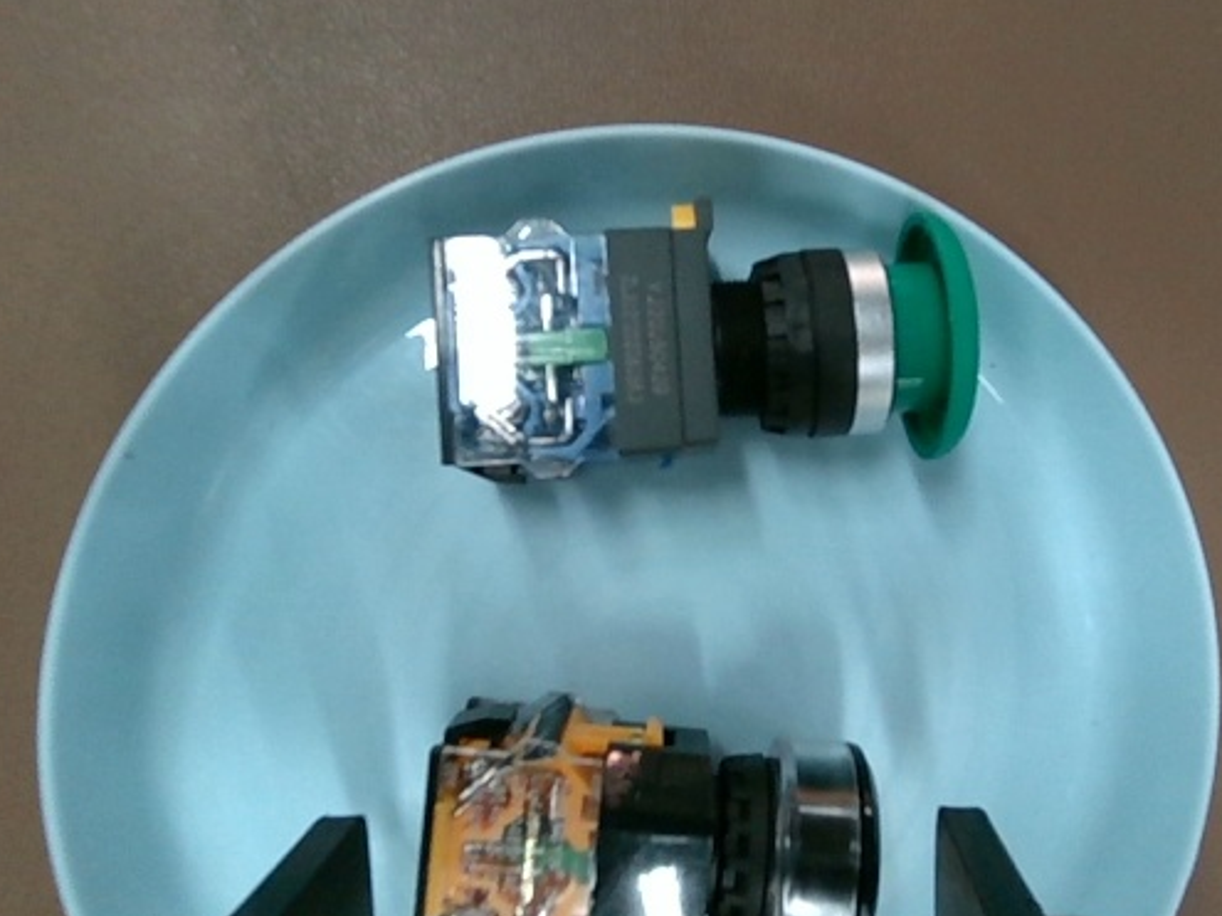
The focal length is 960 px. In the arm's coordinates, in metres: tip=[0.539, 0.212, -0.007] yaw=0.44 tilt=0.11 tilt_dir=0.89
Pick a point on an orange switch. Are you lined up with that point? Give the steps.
Orange switch: pixel (638, 857)
Going straight down, the gripper lands at: (658, 831)
Offset right in the picture ≈ -0.004 m
Offset up in the picture ≈ 0.006 m (measured parallel to the ground, though from here the point appears below the landing spot)
Picture right, in the arm's axes = (cos(yaw), sin(yaw)) = (cos(0.44), sin(0.44)) = (0.905, 0.426)
Picture up, in the arm's axes = (-sin(yaw), cos(yaw)) = (-0.426, 0.905)
Move = offset right × picture right + offset up × picture up = -0.004 × (0.905, 0.426) + 0.006 × (-0.426, 0.905) = (-0.006, 0.004) m
Goal = tip + move = (0.539, 0.212) + (-0.006, 0.004) = (0.533, 0.216) m
Length of the move = √((-0.006)² + 0.004²) = 0.007 m
Lined up (within 0.02 m)? 0.007 < 0.02, so yes
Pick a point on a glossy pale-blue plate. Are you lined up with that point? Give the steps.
Glossy pale-blue plate: pixel (218, 509)
Going straight down, the gripper lands at: (658, 831)
Offset right in the picture ≈ -0.070 m
Offset up in the picture ≈ 0.057 m
Picture right, in the arm's axes = (cos(yaw), sin(yaw)) = (cos(0.44), sin(0.44)) = (0.905, 0.426)
Picture up, in the arm's axes = (-sin(yaw), cos(yaw)) = (-0.426, 0.905)
Move = offset right × picture right + offset up × picture up = -0.070 × (0.905, 0.426) + 0.057 × (-0.426, 0.905) = (-0.088, 0.022) m
Goal = tip + move = (0.539, 0.212) + (-0.088, 0.022) = (0.451, 0.234) m
Length of the move = √((-0.088)² + 0.022²) = 0.091 m
Lined up (within 0.02 m)? 0.091 ≥ 0.02, so no
